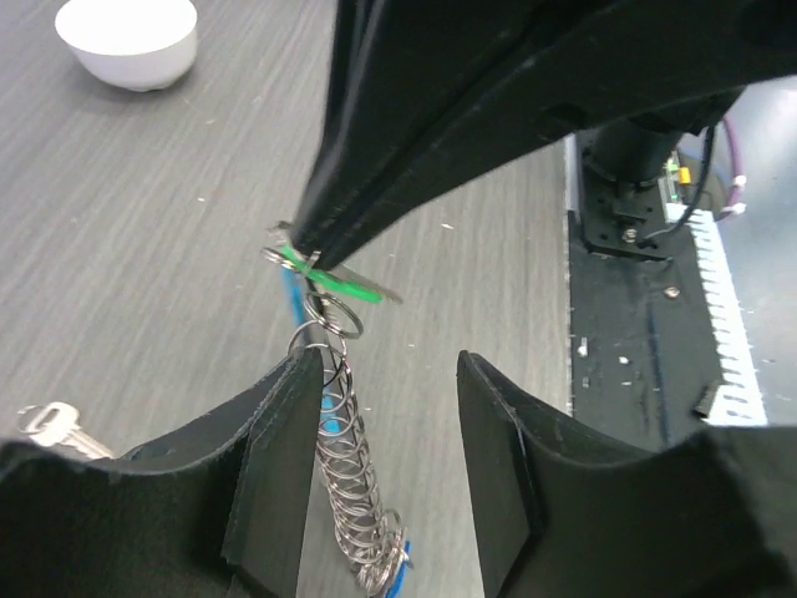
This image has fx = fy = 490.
- the silver key near column 54, row 426 sideways distance from gripper: 19.4 centimetres left
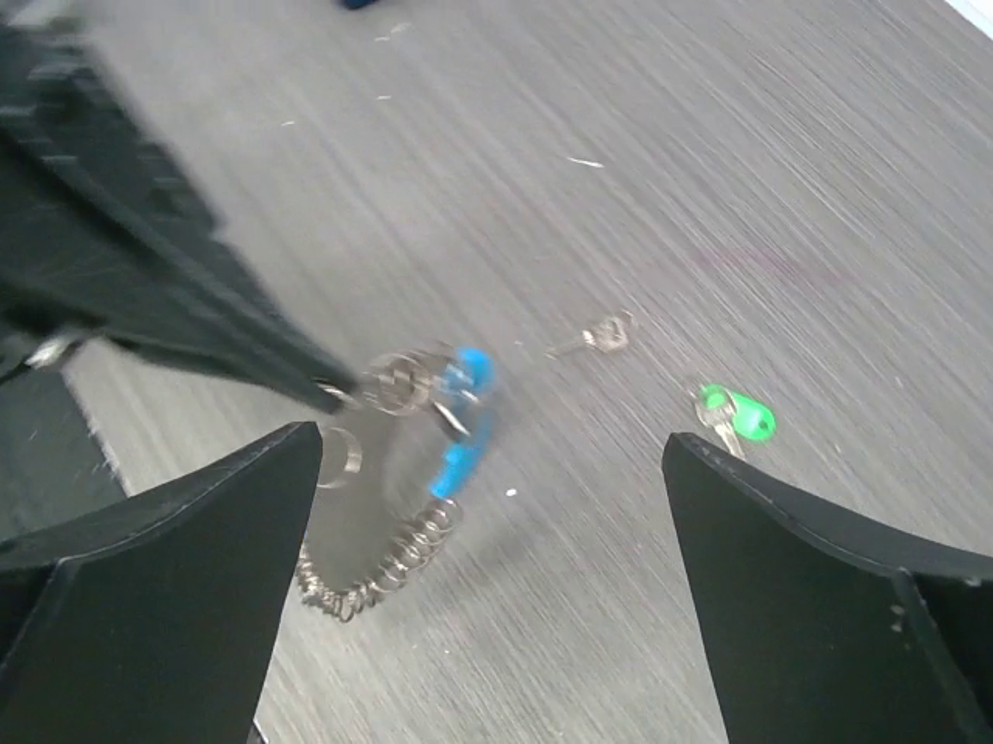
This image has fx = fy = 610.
- the green-tagged key near column 753, row 422 sideways distance from gripper: 16.1 centimetres right
